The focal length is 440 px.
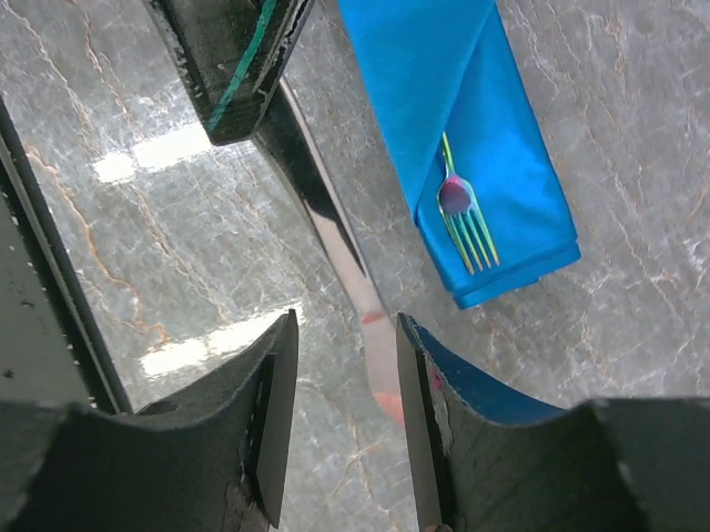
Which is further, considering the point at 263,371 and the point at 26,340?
the point at 26,340

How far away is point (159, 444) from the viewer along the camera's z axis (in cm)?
4.4

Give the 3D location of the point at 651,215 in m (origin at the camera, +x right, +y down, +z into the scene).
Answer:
(0.201, -0.035, 0.288)

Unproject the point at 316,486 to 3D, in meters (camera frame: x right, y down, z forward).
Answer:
(-0.026, 0.158, 0.311)

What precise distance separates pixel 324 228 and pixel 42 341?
257 mm

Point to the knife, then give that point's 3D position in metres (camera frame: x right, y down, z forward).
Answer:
[331,235], at (-0.007, -0.011, 0.149)

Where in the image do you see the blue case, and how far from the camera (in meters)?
[493, 116], 0.264 meters

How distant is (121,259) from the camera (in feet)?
0.94

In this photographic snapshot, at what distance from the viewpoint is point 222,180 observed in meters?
0.28

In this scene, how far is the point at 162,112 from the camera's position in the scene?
0.899 feet

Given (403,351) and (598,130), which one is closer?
(403,351)

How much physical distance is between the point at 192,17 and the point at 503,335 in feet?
0.87

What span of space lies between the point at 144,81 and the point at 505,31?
0.23 metres

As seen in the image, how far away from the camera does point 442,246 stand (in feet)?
0.90

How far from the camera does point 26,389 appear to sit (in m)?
0.30

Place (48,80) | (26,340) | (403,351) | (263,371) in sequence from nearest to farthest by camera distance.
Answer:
(263,371), (403,351), (48,80), (26,340)

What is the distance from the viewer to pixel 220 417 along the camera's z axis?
0.07 metres

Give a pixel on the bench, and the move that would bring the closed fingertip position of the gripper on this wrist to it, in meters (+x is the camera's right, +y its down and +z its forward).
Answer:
(632, 144), offset (0.185, -0.101, 0.133)

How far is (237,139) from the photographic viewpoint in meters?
0.12

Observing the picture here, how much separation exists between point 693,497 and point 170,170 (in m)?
0.30
